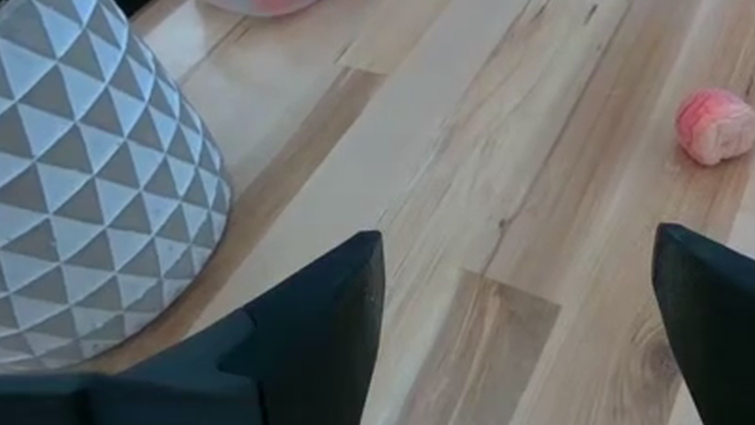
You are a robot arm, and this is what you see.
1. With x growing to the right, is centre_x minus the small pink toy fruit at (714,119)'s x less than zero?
Yes.
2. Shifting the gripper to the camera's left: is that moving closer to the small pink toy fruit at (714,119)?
No.
